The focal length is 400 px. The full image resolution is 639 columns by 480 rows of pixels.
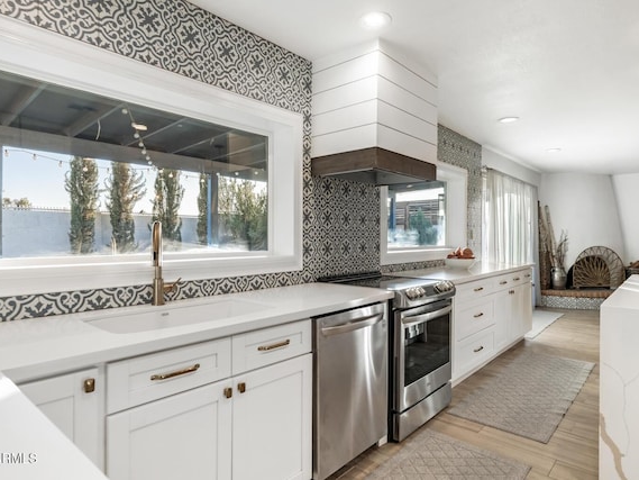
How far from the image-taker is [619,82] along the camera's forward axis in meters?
3.09

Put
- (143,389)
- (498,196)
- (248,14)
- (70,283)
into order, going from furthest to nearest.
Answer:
1. (498,196)
2. (248,14)
3. (70,283)
4. (143,389)

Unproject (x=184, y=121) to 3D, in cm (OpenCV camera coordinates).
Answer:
(-78, -68, 230)

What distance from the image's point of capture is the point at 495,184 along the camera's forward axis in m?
5.60

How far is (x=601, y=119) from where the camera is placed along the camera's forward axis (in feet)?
13.3

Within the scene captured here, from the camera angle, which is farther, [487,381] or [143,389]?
[487,381]

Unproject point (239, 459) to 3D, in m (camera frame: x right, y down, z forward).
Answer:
(-0.31, 0.85, 1.56)

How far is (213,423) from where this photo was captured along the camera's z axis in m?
1.47

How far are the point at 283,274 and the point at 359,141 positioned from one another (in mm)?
968

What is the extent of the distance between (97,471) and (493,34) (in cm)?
275

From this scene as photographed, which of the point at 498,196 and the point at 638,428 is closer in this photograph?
the point at 638,428

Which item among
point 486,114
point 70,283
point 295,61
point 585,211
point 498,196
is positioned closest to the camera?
point 70,283

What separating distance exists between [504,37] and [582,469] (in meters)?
2.45

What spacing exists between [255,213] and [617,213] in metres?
7.82

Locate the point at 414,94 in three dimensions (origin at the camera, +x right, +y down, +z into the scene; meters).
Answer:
(0.66, -1.00, 2.78)

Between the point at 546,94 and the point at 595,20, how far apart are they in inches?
47.5

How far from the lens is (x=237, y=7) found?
6.90 feet

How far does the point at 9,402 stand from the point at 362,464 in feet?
5.90

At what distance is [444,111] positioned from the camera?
3.86 metres

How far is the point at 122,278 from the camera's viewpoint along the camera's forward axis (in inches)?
72.4

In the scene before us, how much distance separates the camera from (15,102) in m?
1.69

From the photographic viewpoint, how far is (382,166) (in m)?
2.45
